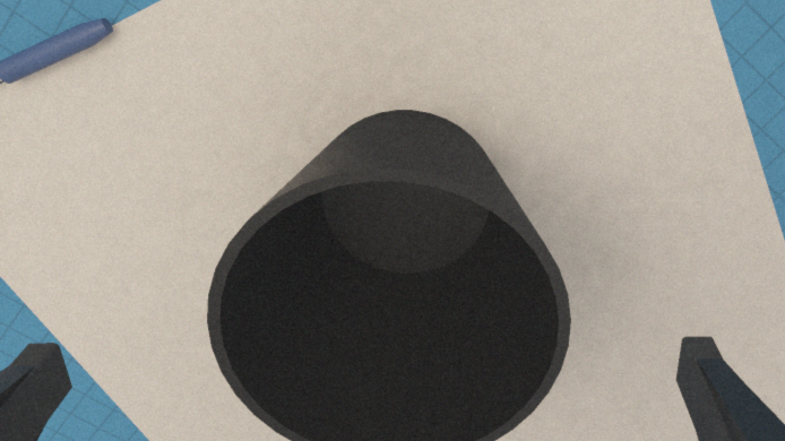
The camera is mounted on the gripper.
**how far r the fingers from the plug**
16.0 cm.

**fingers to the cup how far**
12.6 cm.

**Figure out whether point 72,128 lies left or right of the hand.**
Left.

